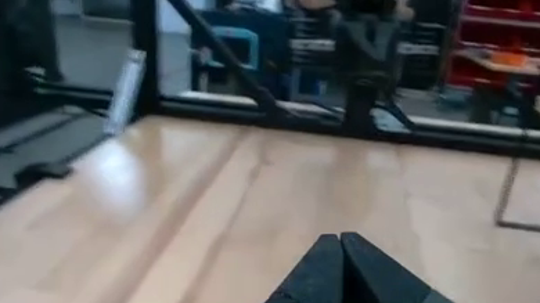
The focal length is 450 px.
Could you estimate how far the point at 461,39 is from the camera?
338.7cm

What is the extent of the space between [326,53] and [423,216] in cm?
21.2

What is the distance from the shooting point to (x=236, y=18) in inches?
97.21

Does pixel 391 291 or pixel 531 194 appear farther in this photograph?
pixel 531 194

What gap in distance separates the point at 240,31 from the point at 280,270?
221.4 cm

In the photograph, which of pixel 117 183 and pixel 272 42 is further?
pixel 272 42

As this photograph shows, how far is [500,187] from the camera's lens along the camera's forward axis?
1.862 feet

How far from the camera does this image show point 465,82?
10.537 feet

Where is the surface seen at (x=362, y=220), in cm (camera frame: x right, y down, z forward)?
(9.6, 7.2, 46.2)

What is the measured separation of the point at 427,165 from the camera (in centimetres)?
62.5

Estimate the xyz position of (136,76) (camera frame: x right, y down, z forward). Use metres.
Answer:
(-0.204, -0.114, 0.708)

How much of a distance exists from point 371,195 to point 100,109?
0.49 m

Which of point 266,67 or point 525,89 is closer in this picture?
point 266,67

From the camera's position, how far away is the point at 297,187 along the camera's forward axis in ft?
1.74

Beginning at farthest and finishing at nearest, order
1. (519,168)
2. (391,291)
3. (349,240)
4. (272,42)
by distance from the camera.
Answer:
(272,42)
(519,168)
(349,240)
(391,291)

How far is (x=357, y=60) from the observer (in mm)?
488

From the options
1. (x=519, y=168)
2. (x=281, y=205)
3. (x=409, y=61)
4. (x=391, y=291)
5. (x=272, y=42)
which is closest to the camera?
(x=391, y=291)

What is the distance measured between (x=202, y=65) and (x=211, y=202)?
89.43 inches

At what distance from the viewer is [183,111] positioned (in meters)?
0.75

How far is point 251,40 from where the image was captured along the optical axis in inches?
95.78

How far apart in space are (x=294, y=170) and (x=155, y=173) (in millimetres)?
169

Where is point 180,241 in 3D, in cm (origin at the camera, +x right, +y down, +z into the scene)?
(-8.0, 8.1, 40.5)

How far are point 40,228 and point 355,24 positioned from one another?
37.7cm
